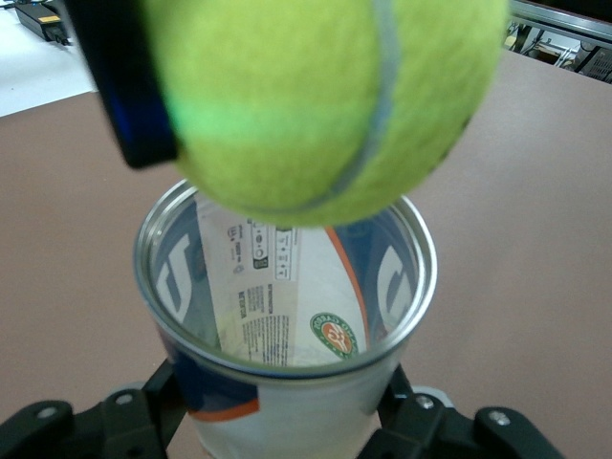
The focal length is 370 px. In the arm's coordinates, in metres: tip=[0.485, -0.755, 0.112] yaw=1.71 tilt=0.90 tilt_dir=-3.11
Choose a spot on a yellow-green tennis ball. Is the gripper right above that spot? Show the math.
Yellow-green tennis ball: pixel (313, 109)
Spot straight below the gripper: (273, 450)
Offset right in the image: about -0.004 m
Offset up in the image: about -0.015 m (measured in the arm's xy plane; from this camera angle, the point appears above the landing spot)
Image right, in the arm's axes = (cos(yaw), sin(yaw)) = (cos(1.71), sin(1.71)) = (-0.139, 0.990)
Image up, in the arm's axes = (-sin(yaw), cos(yaw)) = (-0.990, -0.139)
Move = offset right * image right + offset up * image up = -0.004 * (-0.139, 0.990) + (-0.015) * (-0.990, -0.139) = (0.015, -0.002) m
Goal = tip + move = (0.485, -0.755) + (0.015, -0.002) = (0.500, -0.757) m
Distance to move = sqrt(0.015^2 + (-0.002)^2) = 0.015 m
Lined up (within 0.02 m)? 0.015 < 0.02, so yes
